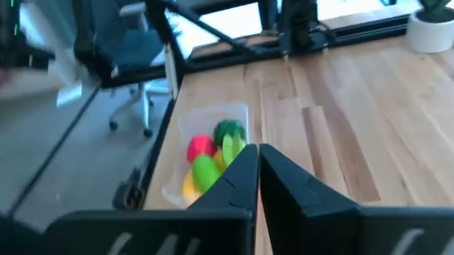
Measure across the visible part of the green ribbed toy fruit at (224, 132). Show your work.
Actual span ≈ 6.1 cm
Endpoints: (213, 135), (243, 127)
Span in pixels = sqrt((243 - 213)^2 + (135 - 127)^2) = 31 px
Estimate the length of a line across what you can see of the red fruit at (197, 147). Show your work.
Actual span ≈ 5.2 cm
Endpoints: (187, 151), (213, 142)
Span in pixels = sqrt((213 - 187)^2 + (151 - 142)^2) = 28 px
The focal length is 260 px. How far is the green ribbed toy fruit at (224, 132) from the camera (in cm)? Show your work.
Depth = focal length * actual span / span in pixels = 260 * 6.1 / 31 = 51.2 cm
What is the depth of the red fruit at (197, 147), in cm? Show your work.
Depth = focal length * actual span / span in pixels = 260 * 5.2 / 28 = 48.3 cm
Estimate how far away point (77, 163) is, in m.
2.06
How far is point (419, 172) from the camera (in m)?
0.42
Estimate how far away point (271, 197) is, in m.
0.08
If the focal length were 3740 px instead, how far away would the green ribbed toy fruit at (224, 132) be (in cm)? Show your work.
Depth = focal length * actual span / span in pixels = 3740 * 6.1 / 31 = 735.9 cm
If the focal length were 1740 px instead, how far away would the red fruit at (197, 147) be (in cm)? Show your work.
Depth = focal length * actual span / span in pixels = 1740 * 5.2 / 28 = 323.1 cm
